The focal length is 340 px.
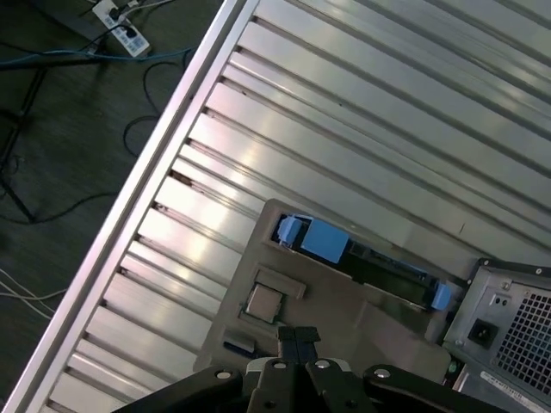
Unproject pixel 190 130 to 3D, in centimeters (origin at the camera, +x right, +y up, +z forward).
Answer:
(-9.3, 9.0, 38.4)

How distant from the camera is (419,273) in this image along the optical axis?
22.6 centimetres

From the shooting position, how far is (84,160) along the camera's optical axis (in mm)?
1203

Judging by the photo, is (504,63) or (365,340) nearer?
(365,340)

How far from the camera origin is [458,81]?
15.44 inches

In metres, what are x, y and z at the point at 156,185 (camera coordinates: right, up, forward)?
(-0.130, 0.028, 0.377)

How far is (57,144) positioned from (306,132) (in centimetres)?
115.3

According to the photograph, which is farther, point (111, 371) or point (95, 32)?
point (95, 32)

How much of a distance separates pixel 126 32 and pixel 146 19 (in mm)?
93

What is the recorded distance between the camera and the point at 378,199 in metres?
0.385

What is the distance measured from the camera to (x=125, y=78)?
1.221 meters

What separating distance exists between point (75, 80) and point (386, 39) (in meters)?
1.202

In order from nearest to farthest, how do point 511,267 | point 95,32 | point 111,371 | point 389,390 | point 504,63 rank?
point 389,390, point 511,267, point 111,371, point 504,63, point 95,32

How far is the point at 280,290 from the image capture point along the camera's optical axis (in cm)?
36.0

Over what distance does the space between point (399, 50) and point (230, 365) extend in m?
0.398

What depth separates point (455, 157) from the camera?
15.29 inches

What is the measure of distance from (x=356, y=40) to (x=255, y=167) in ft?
0.620

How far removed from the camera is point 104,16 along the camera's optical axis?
120.0 cm

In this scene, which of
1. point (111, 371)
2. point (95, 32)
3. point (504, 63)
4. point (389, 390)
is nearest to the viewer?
point (389, 390)

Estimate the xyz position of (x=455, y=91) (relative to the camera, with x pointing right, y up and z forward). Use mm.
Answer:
(210, 138, 392)

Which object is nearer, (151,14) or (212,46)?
(212,46)

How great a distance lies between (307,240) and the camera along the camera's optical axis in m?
0.219

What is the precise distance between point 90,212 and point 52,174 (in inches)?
7.56
